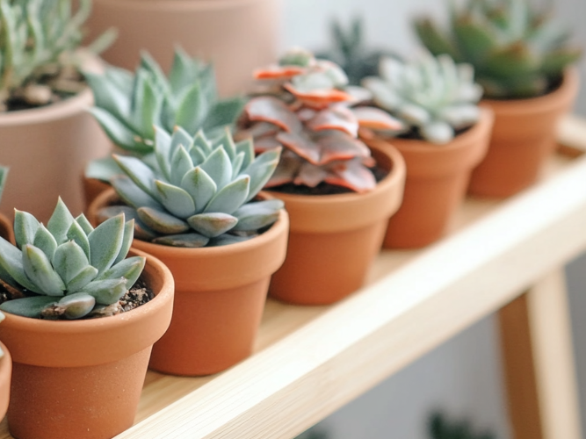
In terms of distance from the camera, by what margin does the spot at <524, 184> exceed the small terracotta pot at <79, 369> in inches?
10.1

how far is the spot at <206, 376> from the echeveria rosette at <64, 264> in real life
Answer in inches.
4.5

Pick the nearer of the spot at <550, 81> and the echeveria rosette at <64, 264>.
echeveria rosette at <64, 264>

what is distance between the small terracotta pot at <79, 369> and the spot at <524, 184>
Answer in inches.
13.7

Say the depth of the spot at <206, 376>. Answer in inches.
28.8

